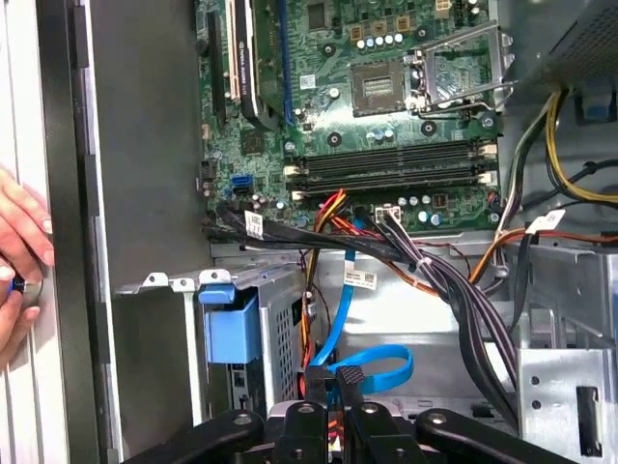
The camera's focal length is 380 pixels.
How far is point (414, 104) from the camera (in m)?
0.301
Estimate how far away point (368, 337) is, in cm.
33.2
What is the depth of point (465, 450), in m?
0.099
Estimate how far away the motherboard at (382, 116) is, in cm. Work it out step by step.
True span ≈ 24.6 cm
Edges: (202, 116), (498, 116)
Apparent span = 498 - 202 = 296 px
Depth = focal length · true span / apparent span = 380 · 24.6 / 296 = 31.6 cm
